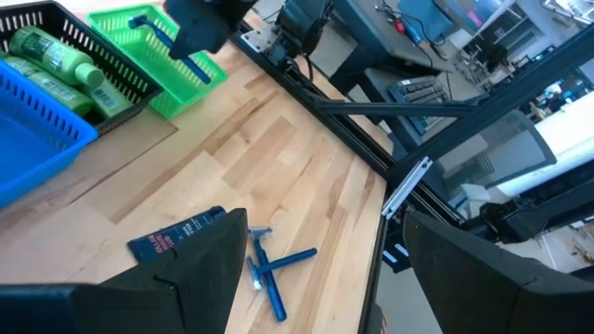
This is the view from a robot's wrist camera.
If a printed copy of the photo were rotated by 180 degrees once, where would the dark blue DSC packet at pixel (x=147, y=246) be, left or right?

Right

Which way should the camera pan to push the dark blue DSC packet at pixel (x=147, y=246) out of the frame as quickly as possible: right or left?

Right

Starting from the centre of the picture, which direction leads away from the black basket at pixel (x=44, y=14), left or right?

Right

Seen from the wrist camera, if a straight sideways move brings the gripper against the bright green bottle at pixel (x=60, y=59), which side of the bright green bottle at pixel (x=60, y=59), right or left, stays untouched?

Left

